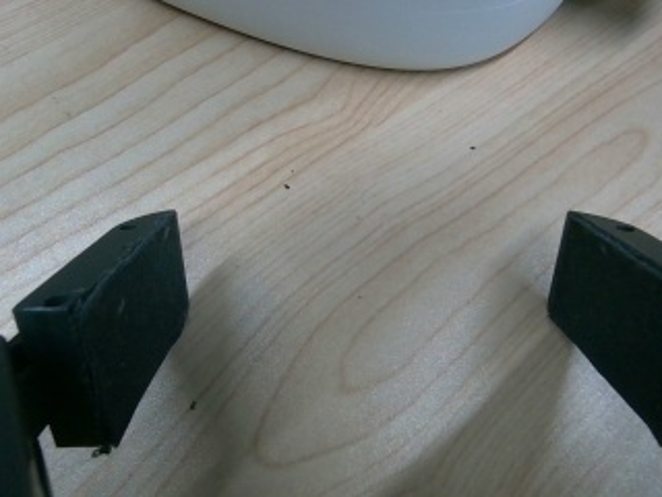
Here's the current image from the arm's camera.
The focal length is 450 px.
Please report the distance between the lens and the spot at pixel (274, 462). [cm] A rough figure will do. Roughly 9 cm.
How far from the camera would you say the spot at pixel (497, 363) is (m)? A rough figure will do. About 0.10 m.
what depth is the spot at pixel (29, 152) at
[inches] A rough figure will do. Close to 5 in.
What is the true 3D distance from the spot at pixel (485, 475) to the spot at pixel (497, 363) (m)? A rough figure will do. It's about 0.02 m.
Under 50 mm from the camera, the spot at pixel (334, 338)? No.
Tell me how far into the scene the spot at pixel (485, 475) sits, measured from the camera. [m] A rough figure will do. Approximately 0.09 m.
